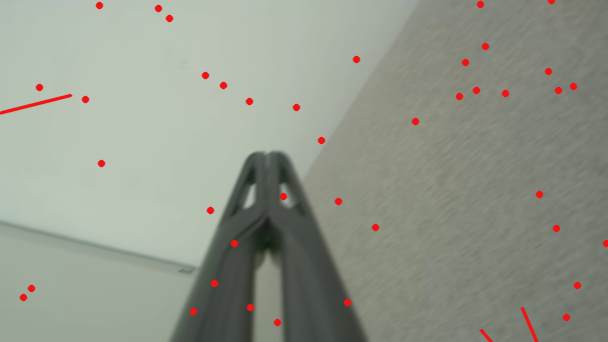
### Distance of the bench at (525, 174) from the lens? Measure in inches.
about 7.8 in

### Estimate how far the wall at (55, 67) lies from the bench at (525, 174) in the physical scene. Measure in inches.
about 28.4 in

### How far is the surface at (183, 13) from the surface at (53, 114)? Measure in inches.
about 14.2 in

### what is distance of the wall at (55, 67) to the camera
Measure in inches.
about 23.3 in

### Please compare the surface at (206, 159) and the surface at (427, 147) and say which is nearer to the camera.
the surface at (427, 147)

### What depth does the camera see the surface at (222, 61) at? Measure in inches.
about 23.6 in

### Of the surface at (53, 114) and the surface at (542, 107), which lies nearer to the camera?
the surface at (542, 107)

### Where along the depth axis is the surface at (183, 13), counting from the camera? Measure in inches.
about 21.4 in

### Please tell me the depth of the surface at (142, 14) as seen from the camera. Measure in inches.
about 21.3 in

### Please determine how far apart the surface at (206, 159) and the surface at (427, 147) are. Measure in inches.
about 22.1 in

